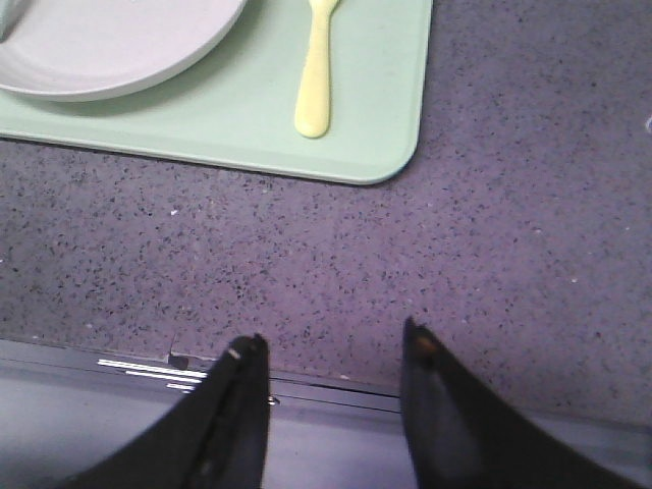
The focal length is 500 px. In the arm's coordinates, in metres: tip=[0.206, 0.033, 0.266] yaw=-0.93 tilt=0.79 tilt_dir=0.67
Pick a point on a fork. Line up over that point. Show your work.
Fork: pixel (311, 112)
Where the gripper would land: (343, 420)
Offset right in the image ≈ -0.016 m
Offset up in the image ≈ 0.184 m
Image right, in the arm's axes = (cos(yaw), sin(yaw)) = (cos(-0.93), sin(-0.93)) = (0.598, -0.802)
Image up, in the arm's axes = (-sin(yaw), cos(yaw)) = (0.802, 0.598)
Move = offset right × image right + offset up × image up = -0.016 × (0.598, -0.802) + 0.184 × (0.802, 0.598) = (0.138, 0.123) m
New position = tip + move = (0.206, 0.033) + (0.138, 0.123) = (0.344, 0.156) m
Distance to move = √(0.138² + 0.123²) = 0.185 m
Lined up before moving (within 0.02 m)? 0.185 ≥ 0.02, so no
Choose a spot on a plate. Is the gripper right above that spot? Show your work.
Plate: pixel (66, 50)
Where the gripper would land: (343, 420)
Offset right in the image ≈ -0.184 m
Offset up in the image ≈ 0.241 m
Image right, in the arm's axes = (cos(yaw), sin(yaw)) = (cos(-0.93), sin(-0.93)) = (0.598, -0.802)
Image up, in the arm's axes = (-sin(yaw), cos(yaw)) = (0.802, 0.598)
Move = offset right × image right + offset up × image up = -0.184 × (0.598, -0.802) + 0.241 × (0.802, 0.598) = (0.083, 0.292) m
New position = tip + move = (0.206, 0.033) + (0.083, 0.292) = (0.289, 0.325) m
Distance to move = √(0.083² + 0.292²) = 0.304 m
Lined up (within 0.02 m)? 0.304 ≥ 0.02, so no
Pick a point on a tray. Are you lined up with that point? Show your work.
Tray: pixel (222, 112)
Where the gripper would land: (343, 420)
Offset right in the image ≈ -0.074 m
Offset up in the image ≈ 0.189 m
Image right, in the arm's axes = (cos(yaw), sin(yaw)) = (cos(-0.93), sin(-0.93)) = (0.598, -0.802)
Image up, in the arm's axes = (-sin(yaw), cos(yaw)) = (0.802, 0.598)
Move = offset right × image right + offset up × image up = -0.074 × (0.598, -0.802) + 0.189 × (0.802, 0.598) = (0.107, 0.172) m
New position = tip + move = (0.206, 0.033) + (0.107, 0.172) = (0.313, 0.205) m
Distance to move = √(0.107² + 0.172²) = 0.203 m
Lined up (within 0.02 m)? 0.203 ≥ 0.02, so no
